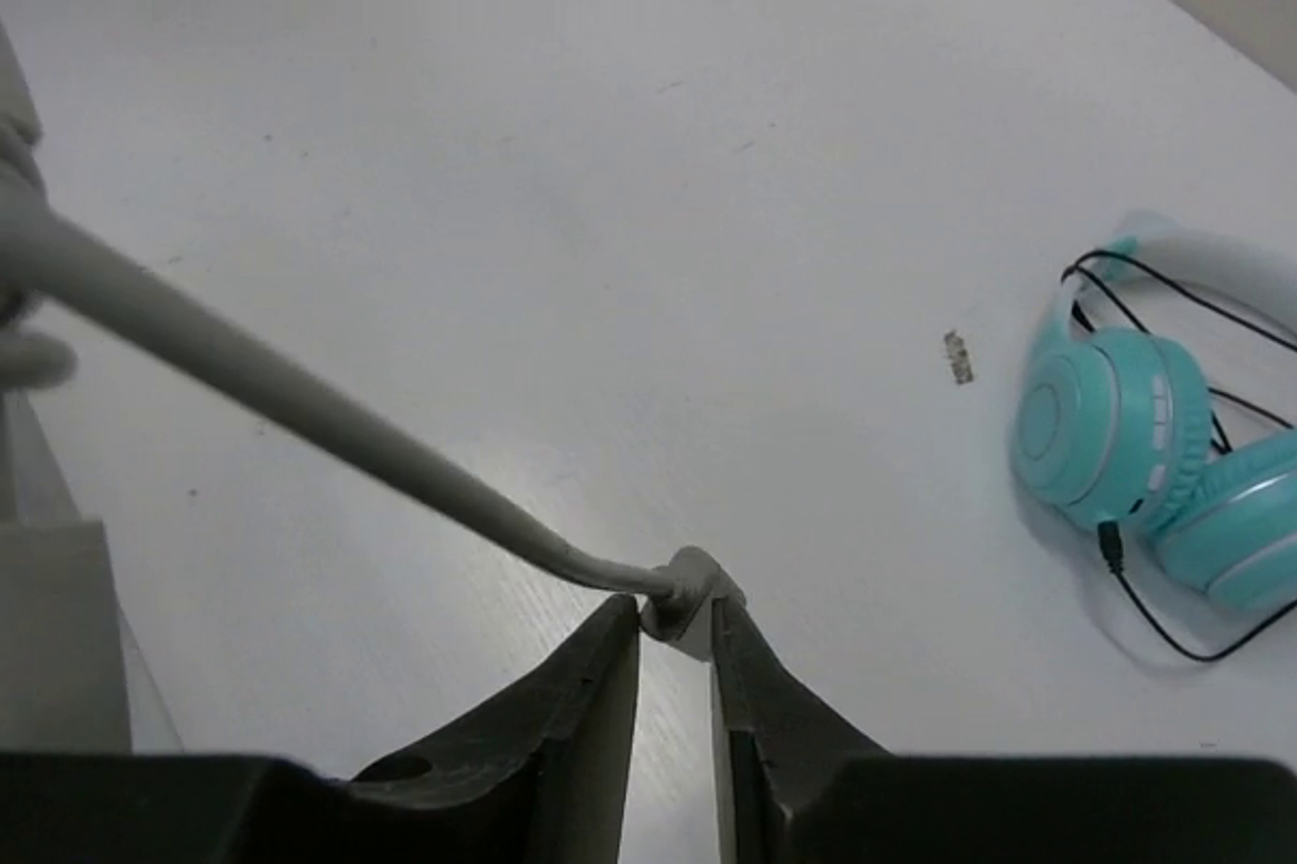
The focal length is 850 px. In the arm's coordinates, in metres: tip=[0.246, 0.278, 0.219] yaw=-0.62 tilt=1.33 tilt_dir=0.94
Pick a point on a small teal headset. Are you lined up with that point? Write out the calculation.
Small teal headset: at (1255, 528)
Going straight down, the gripper lands at: (673, 783)
Gap right in the image ≈ 0.217 m
Gap up in the image ≈ 0.083 m
Image right, in the arm's axes = (cos(yaw), sin(yaw)) = (cos(-0.62), sin(-0.62)) = (0.814, -0.581)
Image up, in the arm's axes = (-sin(yaw), cos(yaw)) = (0.581, 0.814)
Move = gap right × image right + gap up × image up = 0.217 × (0.814, -0.581) + 0.083 × (0.581, 0.814) = (0.225, -0.059) m
New position = tip + move = (0.246, 0.278) + (0.225, -0.059) = (0.471, 0.219) m
Distance to move = √(0.225² + (-0.059)²) = 0.233 m
Lined up (within 0.02 m)? 0.233 ≥ 0.02, so no
